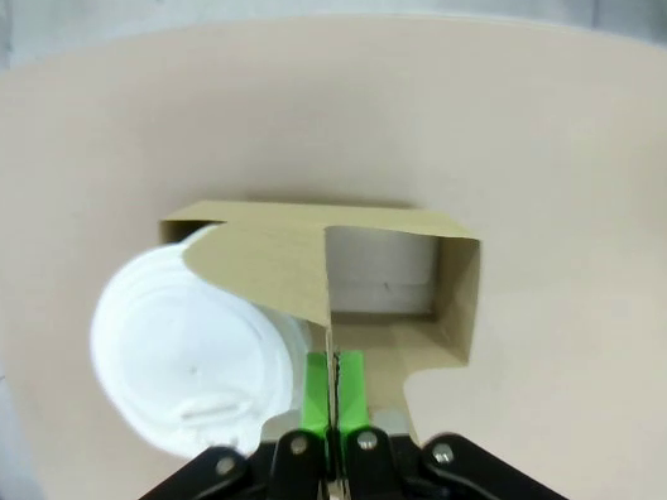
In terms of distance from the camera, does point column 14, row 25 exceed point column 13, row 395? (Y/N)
Y

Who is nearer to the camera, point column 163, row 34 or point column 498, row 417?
Point column 163, row 34

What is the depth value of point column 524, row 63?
~351 millimeters

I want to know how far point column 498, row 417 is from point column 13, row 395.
~496 millimeters

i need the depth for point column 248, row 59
~340 millimeters

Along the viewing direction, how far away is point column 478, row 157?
~364 millimeters

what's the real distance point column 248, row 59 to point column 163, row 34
~77 millimeters

